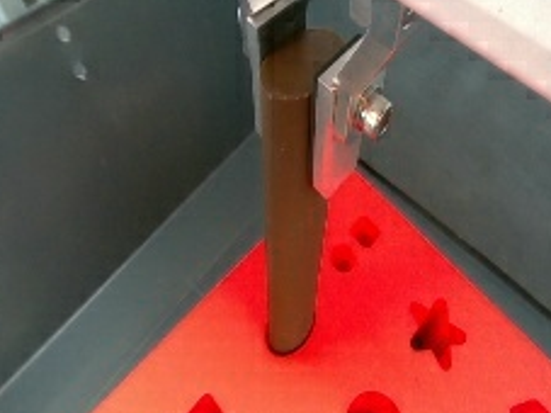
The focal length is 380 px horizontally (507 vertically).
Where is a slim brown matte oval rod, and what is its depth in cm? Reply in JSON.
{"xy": [294, 210], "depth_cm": 14.6}
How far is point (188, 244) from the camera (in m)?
0.323
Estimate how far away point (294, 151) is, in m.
0.126
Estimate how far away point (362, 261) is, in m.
0.266
